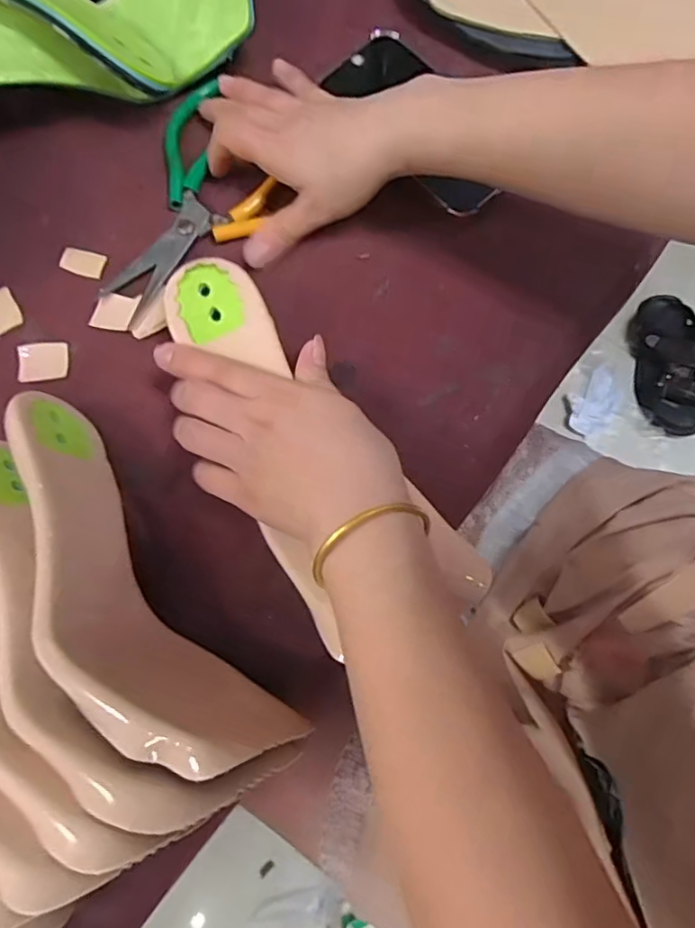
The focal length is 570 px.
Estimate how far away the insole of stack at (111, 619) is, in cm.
29.0
